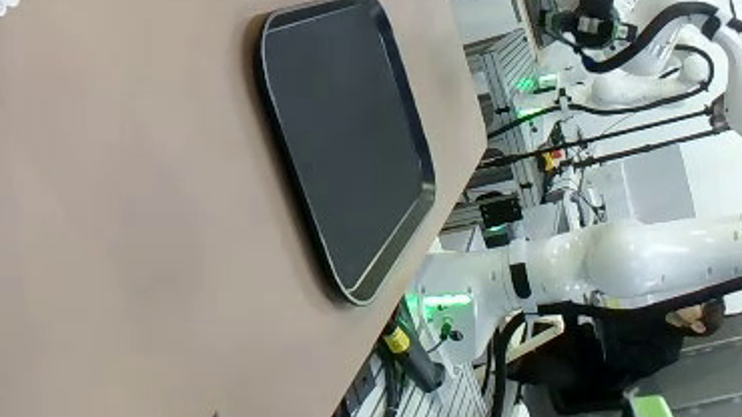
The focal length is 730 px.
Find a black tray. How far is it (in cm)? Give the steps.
Location: (331, 73)
Edges: (309, 4), (390, 267)
Size in pixels = √((390 − 309)² + (267 − 4)²) = 275 px
True size ≈ 26.3 cm
Depth = focal length × true size / size in pixels = 730 × 26.3 / 275 = 69.8 cm
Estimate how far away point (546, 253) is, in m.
1.142
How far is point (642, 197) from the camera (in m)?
2.824
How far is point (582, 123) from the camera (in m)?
3.011
